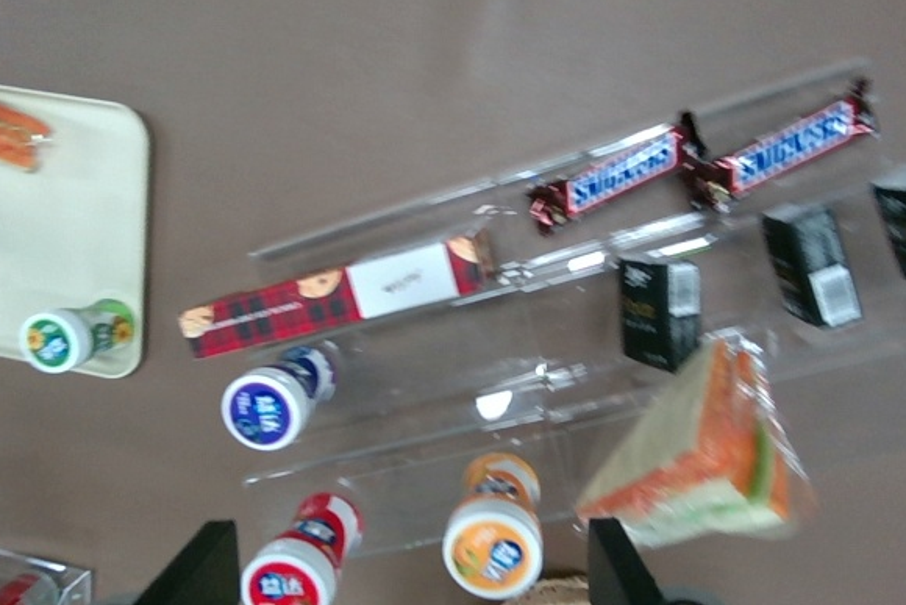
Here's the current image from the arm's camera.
The distance separating the black box located at (x=802, y=232) from the fingertips is 12.5 inches.
